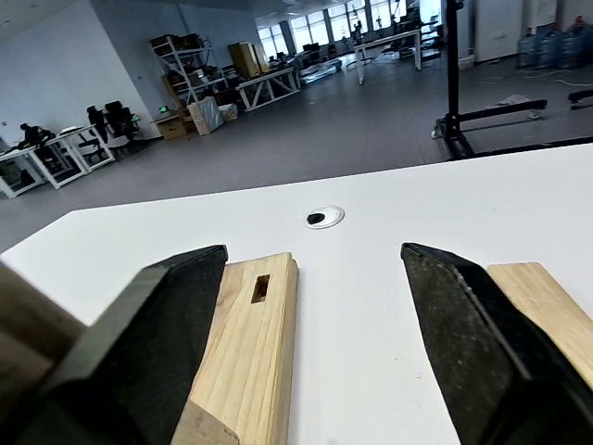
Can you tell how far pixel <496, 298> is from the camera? Roughly 2.4 inches
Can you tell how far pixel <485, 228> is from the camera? Roughly 11.4 inches
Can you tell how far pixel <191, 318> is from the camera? Roughly 3.0 inches
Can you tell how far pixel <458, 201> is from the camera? Roughly 13.3 inches
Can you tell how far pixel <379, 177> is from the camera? Roughly 17.3 inches
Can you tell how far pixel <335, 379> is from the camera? Roughly 8.1 inches
